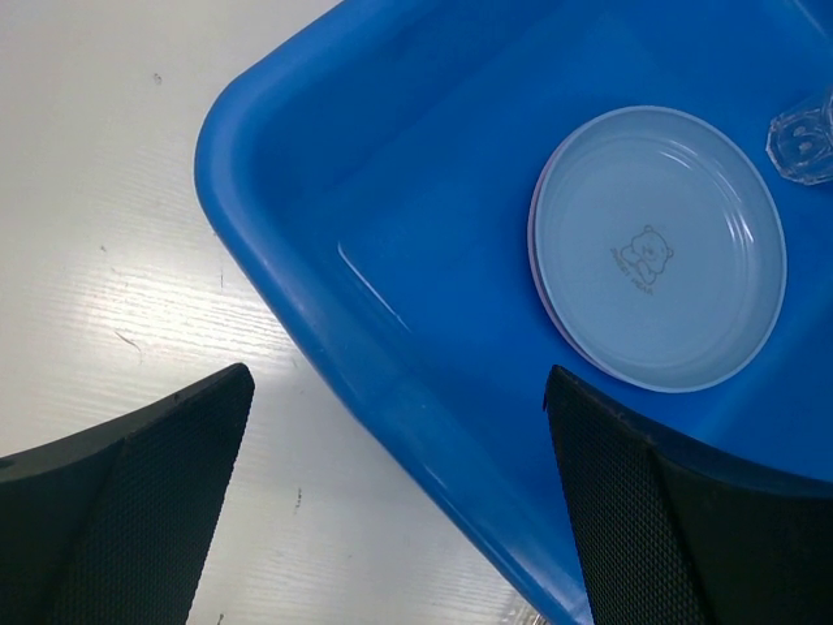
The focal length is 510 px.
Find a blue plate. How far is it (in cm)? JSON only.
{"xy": [657, 248], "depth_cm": 36.7}
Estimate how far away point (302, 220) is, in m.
0.324
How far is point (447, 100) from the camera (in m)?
0.350
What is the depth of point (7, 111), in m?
0.310
